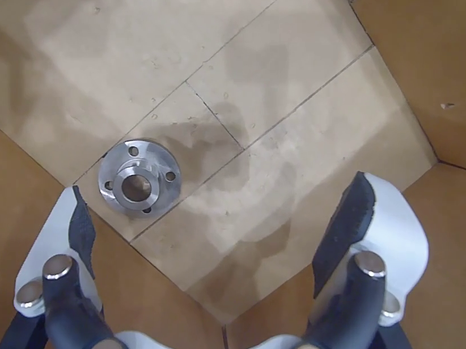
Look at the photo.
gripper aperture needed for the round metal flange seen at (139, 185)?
A gripper closing on the round metal flange seen at (139, 185) needs an opening of about 57 mm.
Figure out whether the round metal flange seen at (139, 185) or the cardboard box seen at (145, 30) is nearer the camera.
Depth-wise, of the cardboard box seen at (145, 30) and the round metal flange seen at (139, 185), the nearer is the cardboard box.
